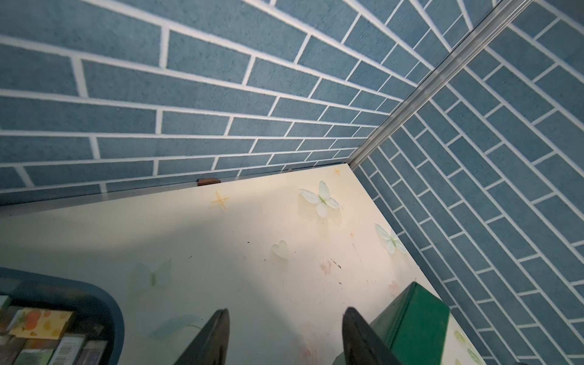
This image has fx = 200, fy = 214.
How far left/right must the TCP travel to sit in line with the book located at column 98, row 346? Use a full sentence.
The left/right displacement of the book located at column 98, row 346 relative to the tool tip is 17.8 cm to the left.
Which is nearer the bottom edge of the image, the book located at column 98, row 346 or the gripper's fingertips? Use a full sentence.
The book located at column 98, row 346 is closer to the bottom edge than the gripper's fingertips.
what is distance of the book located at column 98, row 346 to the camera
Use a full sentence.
From where the picture was taken, the book located at column 98, row 346 is about 19.3 cm away.
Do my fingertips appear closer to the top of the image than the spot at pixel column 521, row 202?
No.
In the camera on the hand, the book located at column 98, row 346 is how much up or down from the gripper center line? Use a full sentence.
The up/down offset of the book located at column 98, row 346 from the tool axis, in the gripper frame, is 11.8 cm down.
